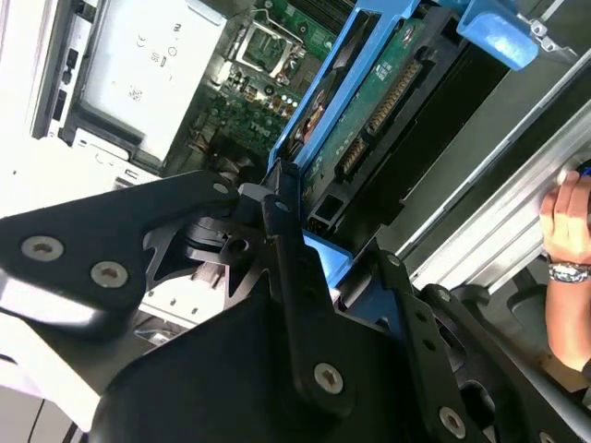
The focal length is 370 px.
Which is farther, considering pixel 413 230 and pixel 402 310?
pixel 413 230

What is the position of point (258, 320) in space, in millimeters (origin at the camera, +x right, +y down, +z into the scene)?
(-8, 21, 77)

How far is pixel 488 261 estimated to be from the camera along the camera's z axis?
58.4 cm

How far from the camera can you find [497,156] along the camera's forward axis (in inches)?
11.93

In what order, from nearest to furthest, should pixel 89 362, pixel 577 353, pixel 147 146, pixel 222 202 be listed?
pixel 89 362
pixel 222 202
pixel 147 146
pixel 577 353

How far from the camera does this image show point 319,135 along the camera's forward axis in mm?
147

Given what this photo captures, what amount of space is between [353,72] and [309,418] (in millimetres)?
122

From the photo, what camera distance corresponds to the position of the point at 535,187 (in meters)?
0.510

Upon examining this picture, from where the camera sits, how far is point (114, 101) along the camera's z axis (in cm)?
29.2

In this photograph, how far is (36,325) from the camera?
6.1 cm

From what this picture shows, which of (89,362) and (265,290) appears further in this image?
(265,290)

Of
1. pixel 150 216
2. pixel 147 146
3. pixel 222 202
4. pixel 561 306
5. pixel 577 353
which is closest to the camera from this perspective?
pixel 150 216

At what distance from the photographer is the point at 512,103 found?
31.9 centimetres

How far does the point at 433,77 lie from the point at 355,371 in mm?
83

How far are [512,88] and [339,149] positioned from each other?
0.995 ft

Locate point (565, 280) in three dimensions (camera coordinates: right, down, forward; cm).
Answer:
(42.0, 9.3, 56.0)

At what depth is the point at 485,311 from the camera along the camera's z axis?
628mm

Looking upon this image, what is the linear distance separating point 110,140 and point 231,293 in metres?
0.249

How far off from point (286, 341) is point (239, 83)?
15.59 inches

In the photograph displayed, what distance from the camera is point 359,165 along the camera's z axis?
0.119 meters

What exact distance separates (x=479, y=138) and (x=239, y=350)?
1.125 feet

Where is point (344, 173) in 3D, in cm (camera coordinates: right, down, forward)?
(1.7, -1.5, 12.1)

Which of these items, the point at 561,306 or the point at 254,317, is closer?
the point at 254,317
